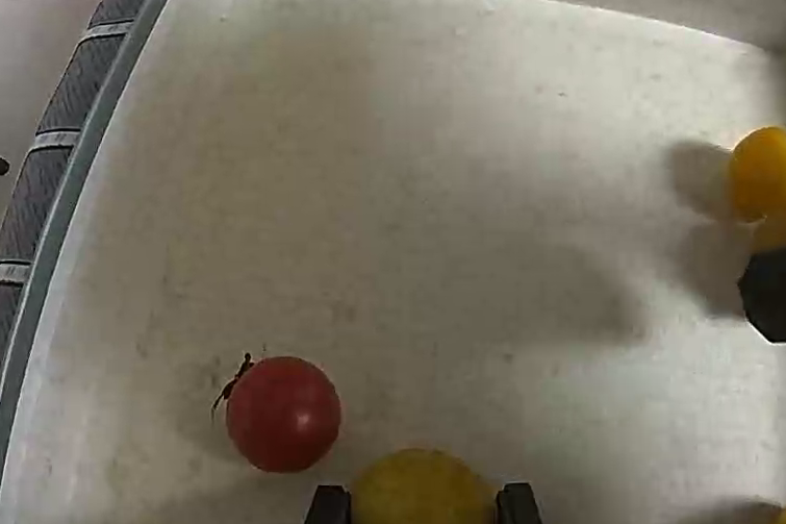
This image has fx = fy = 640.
If the yellow cherry tomato at (x=768, y=165) is nudged a bit to the right in the camera view, does the horizontal gap between it and the red cherry tomato at (x=282, y=400) shrink? no
If you nudge a selection box from the yellow cherry tomato at (x=768, y=165) to the red cherry tomato at (x=282, y=400) on this image using arrow keys, do you press right or left? left
